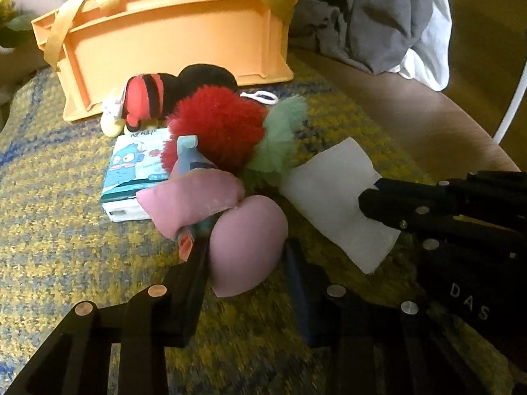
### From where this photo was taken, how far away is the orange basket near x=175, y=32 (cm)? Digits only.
22

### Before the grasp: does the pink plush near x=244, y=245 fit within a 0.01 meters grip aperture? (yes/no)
no

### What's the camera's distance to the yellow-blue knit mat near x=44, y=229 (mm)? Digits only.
149

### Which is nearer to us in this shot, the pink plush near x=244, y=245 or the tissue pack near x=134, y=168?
pink plush

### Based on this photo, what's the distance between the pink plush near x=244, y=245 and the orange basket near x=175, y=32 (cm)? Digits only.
22

